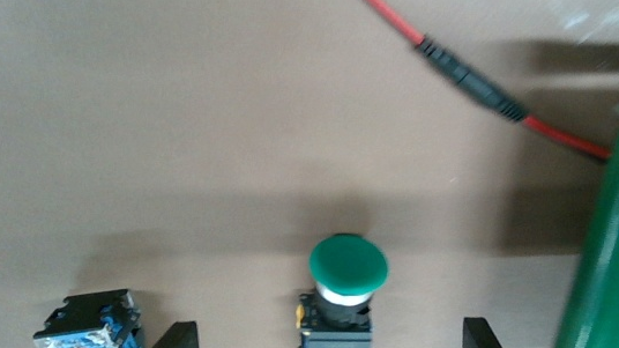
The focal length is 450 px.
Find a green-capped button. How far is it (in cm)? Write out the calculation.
Location: (349, 265)
Edge pixels: (310, 265), (387, 265)
Apparent size = 387 − 310 = 77 px
True size ≈ 3.7 cm
Depth = focal length × true size / apparent size = 450 × 3.7 / 77 = 21.6 cm
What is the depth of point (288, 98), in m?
0.20
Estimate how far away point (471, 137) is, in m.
0.21
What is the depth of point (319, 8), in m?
0.18
